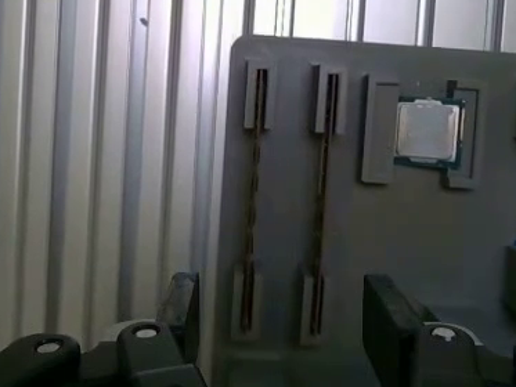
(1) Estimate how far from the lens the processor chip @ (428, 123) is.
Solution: Roughly 28.9 centimeters from the viewpoint.
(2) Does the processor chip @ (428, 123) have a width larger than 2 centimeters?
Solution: Yes.
